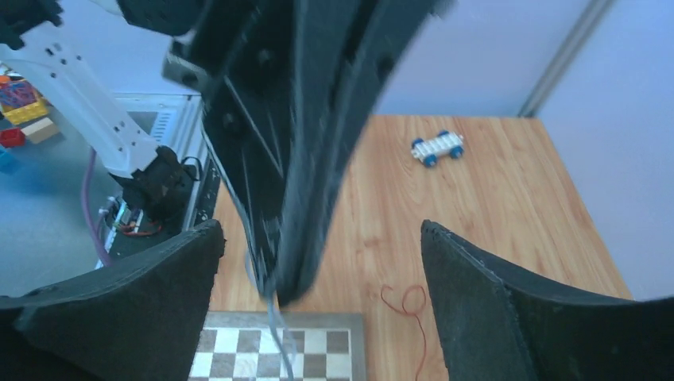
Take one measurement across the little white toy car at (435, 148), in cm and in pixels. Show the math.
True size ≈ 10.9 cm
Endpoints: (413, 156), (462, 141)
Size in pixels = √((462 - 413)² + (156 - 141)²) = 51 px
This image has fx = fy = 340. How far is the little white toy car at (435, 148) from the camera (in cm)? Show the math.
Distance = focal length · true size / size in pixels = 340 · 10.9 / 51 = 72.7 cm
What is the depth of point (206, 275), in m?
0.13
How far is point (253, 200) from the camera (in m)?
0.11
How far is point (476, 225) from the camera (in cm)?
62.0
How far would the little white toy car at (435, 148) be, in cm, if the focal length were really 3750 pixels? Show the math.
Distance = focal length · true size / size in pixels = 3750 · 10.9 / 51 = 801.5 cm
